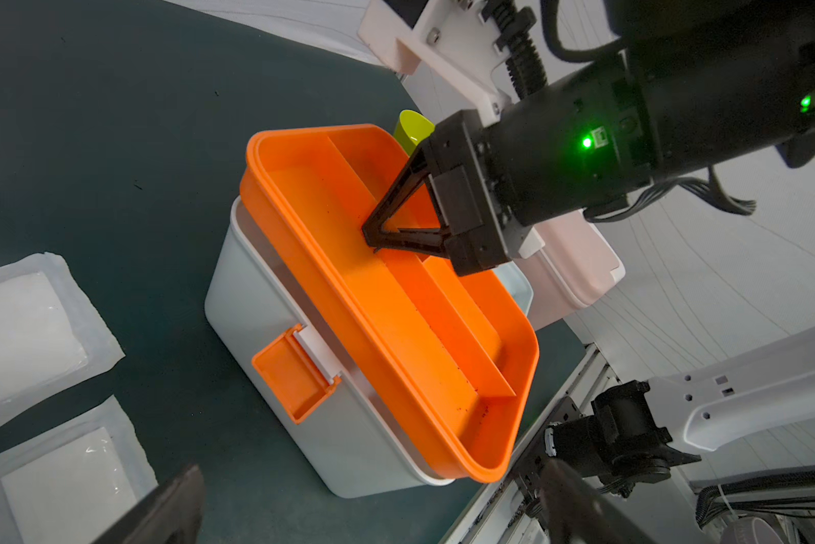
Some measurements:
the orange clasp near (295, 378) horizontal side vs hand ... left
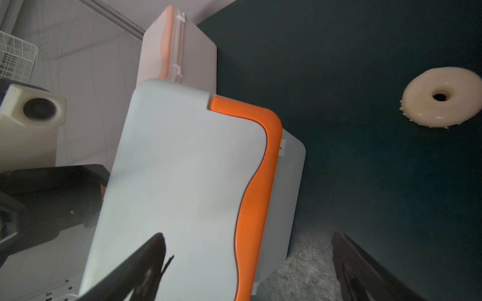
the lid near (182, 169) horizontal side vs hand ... left
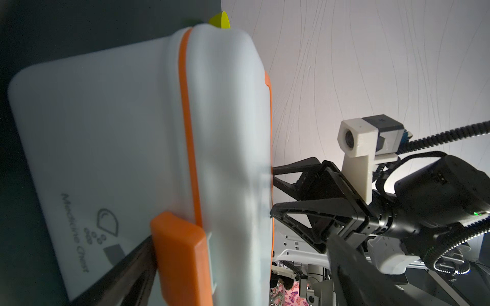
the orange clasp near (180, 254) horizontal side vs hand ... left
